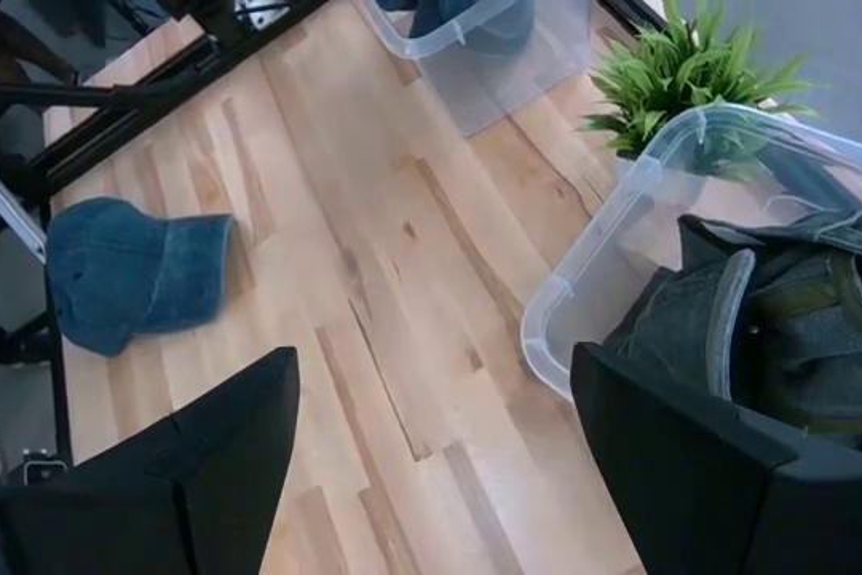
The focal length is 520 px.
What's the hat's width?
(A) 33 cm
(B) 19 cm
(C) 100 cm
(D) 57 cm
B

